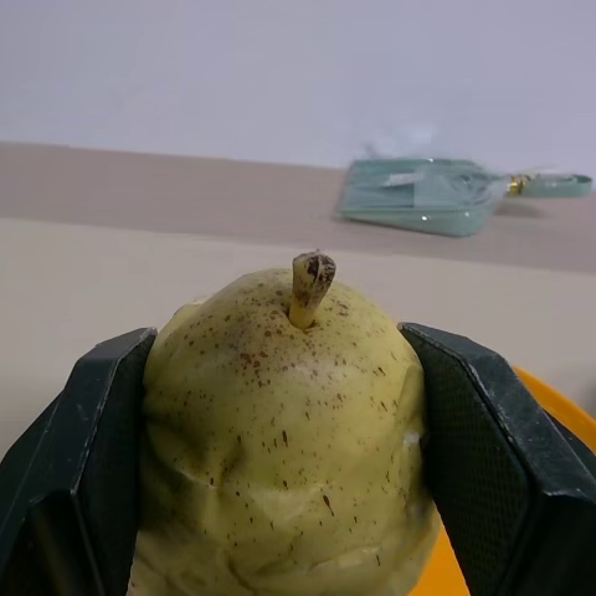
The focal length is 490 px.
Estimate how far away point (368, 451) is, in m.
0.07
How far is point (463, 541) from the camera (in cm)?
7.2
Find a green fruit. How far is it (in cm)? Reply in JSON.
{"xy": [284, 489], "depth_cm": 7.0}
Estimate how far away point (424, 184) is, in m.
0.44
